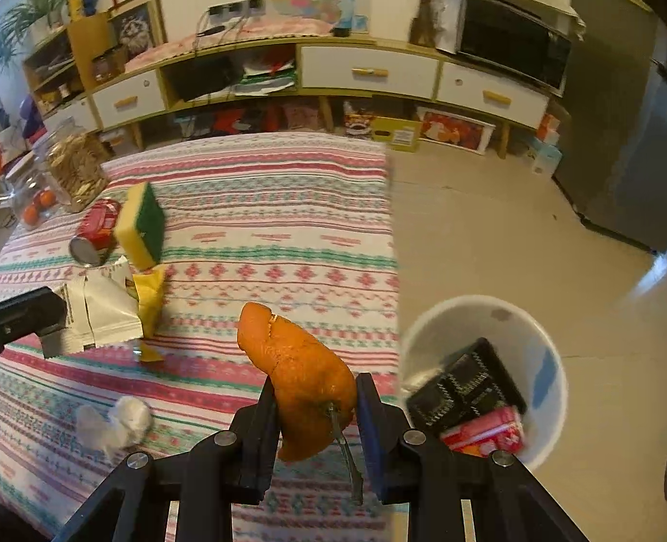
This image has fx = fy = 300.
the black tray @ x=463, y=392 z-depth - 28.9 centimeters
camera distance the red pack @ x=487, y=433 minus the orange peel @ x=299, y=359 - 11.8 centimeters
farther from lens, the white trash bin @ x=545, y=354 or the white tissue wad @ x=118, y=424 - the white trash bin
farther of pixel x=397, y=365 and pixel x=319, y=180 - pixel x=319, y=180
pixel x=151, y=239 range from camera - 26.4 centimeters
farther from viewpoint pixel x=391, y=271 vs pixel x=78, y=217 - pixel x=78, y=217
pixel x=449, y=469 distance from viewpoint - 5.7 centimeters
